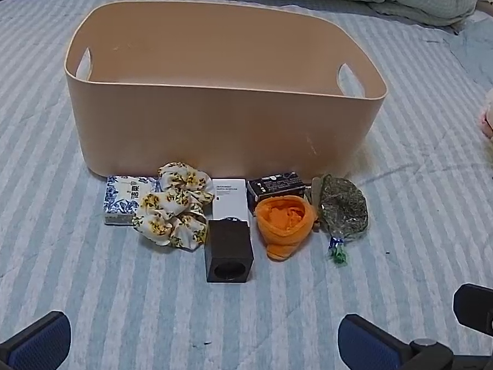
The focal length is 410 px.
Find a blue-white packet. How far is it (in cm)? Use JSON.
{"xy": [122, 196], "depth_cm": 34.6}
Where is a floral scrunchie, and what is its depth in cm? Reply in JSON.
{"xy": [173, 206], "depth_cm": 32.3}
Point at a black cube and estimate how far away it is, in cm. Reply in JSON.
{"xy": [229, 251], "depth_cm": 30.6}
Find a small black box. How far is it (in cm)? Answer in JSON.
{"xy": [275, 184], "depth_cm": 36.3}
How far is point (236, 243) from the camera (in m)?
0.31
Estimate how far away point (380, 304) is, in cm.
31.1
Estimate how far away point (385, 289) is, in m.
0.32
